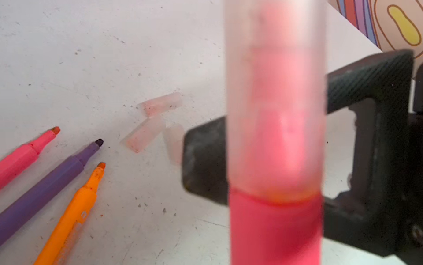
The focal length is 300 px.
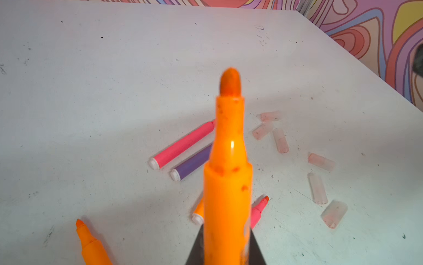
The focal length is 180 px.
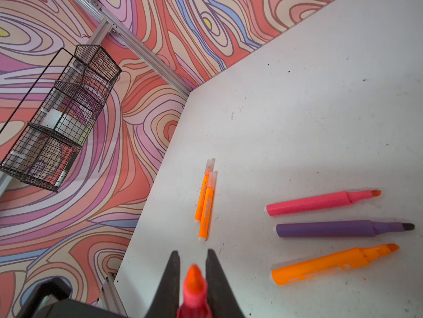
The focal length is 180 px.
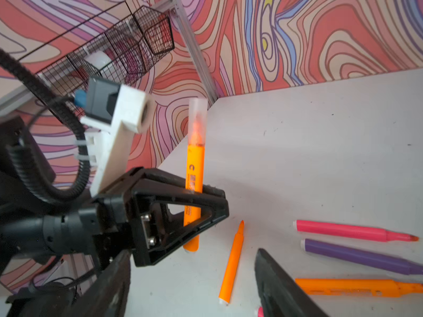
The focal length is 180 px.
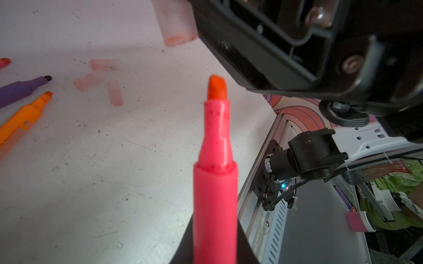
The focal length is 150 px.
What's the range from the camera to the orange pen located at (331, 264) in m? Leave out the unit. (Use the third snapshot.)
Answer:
0.196
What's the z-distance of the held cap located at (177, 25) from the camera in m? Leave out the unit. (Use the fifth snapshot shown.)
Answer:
0.058
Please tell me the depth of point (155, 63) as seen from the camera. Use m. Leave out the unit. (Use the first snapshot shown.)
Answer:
0.357
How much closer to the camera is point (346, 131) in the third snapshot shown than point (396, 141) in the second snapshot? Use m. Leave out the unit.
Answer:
0.092
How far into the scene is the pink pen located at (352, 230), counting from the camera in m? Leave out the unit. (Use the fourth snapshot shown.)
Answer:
0.254
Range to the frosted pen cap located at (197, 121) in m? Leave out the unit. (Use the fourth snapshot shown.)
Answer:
0.145
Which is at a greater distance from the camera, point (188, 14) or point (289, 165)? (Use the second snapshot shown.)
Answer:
point (188, 14)
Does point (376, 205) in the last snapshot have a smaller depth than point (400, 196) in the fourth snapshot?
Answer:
No.
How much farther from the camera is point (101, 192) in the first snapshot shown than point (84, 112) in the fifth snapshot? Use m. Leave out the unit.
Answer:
0.078
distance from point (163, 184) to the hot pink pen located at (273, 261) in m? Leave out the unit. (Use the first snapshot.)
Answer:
0.242
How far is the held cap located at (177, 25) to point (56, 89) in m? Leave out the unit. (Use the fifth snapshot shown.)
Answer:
0.219
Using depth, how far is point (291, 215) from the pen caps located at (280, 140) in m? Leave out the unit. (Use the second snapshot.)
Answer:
0.108
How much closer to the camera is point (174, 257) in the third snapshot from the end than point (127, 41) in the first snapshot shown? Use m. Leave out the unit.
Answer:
0.274
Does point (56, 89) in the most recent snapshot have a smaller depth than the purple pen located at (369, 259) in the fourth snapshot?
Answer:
Yes.
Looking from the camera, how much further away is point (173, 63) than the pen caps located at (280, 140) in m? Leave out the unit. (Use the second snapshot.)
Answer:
0.061
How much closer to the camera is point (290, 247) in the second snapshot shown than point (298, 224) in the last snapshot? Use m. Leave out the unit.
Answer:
0.160
